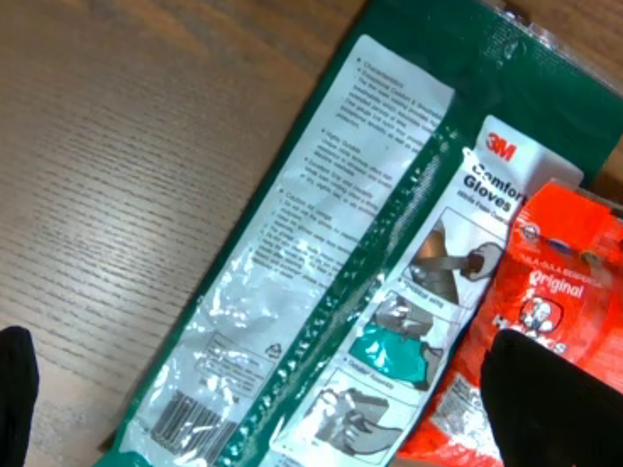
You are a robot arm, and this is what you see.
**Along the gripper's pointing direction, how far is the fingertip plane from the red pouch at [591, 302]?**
12.5 cm

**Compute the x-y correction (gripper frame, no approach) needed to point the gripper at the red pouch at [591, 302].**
15.3 cm to the right, then 9.3 cm down

